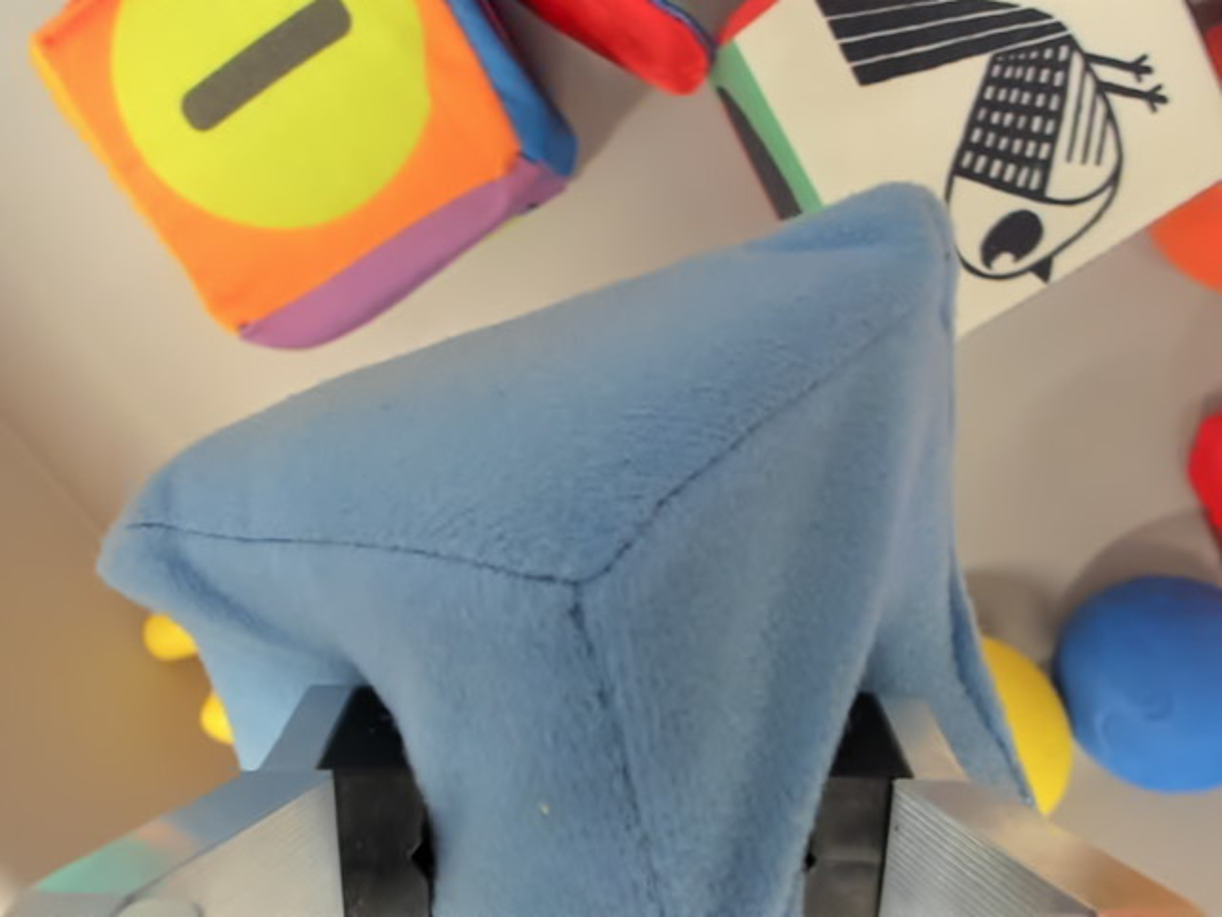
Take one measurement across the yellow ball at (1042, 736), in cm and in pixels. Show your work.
Physical size ≈ 4.5 cm
Opposite edges: (1013, 648), (1063, 796)
Size in pixels = √((1063 − 1013)² + (796 − 648)²) = 156 px
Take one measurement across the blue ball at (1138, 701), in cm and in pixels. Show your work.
Physical size ≈ 5.7 cm
Opposite edges: (1138, 579), (1138, 784)
Size in pixels = 784 − 579 = 205 px
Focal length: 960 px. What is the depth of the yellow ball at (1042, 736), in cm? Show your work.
Depth = focal length × physical size ÷ size in pixels = 960 × 4.5 ÷ 156 = 27.7 cm
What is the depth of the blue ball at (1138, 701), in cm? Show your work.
Depth = focal length × physical size ÷ size in pixels = 960 × 5.7 ÷ 205 = 26.7 cm
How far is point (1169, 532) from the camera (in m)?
0.300
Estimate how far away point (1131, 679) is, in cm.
26.5
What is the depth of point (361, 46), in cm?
19.2
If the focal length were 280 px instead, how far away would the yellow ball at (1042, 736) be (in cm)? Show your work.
Depth = focal length × physical size ÷ size in pixels = 280 × 4.5 ÷ 156 = 8.1 cm
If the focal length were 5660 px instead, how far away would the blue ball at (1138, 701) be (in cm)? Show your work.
Depth = focal length × physical size ÷ size in pixels = 5660 × 5.7 ÷ 205 = 157.4 cm
